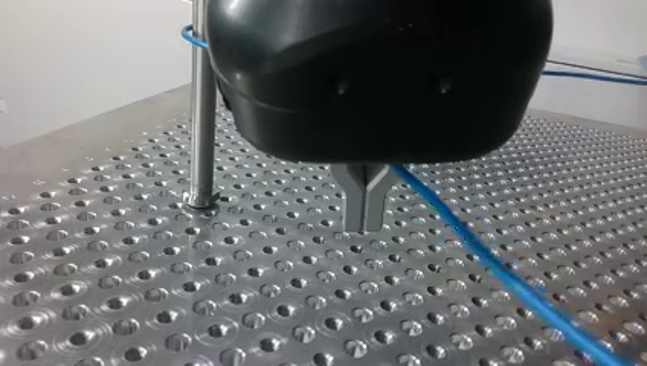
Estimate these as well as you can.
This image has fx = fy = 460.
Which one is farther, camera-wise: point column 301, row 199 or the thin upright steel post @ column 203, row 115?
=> Point column 301, row 199, I'd say.
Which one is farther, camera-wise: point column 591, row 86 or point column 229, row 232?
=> Point column 591, row 86, I'd say.
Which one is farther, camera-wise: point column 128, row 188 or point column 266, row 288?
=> Point column 128, row 188, I'd say.
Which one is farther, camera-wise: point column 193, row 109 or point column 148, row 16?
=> Point column 148, row 16, I'd say.
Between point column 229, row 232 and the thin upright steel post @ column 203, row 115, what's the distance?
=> Looks like 0.060 meters.
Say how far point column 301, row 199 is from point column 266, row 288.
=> Best guess: 0.091 meters.
